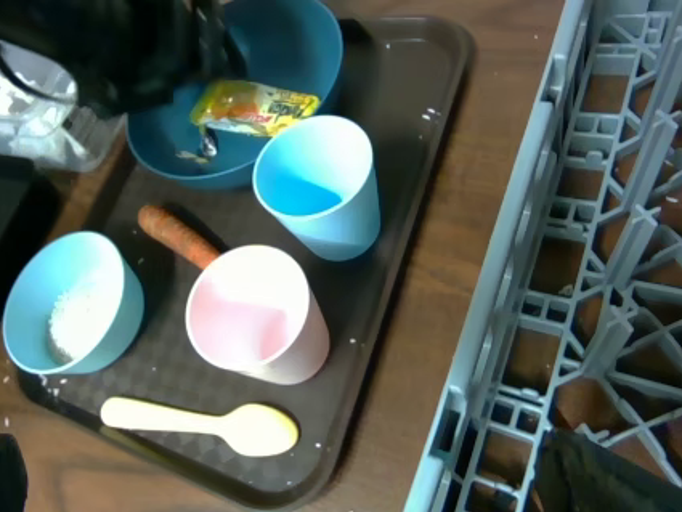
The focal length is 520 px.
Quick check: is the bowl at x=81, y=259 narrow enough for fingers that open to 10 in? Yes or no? Yes.
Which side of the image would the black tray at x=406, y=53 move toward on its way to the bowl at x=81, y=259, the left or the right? Left.
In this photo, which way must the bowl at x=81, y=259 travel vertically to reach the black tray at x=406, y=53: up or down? Up.
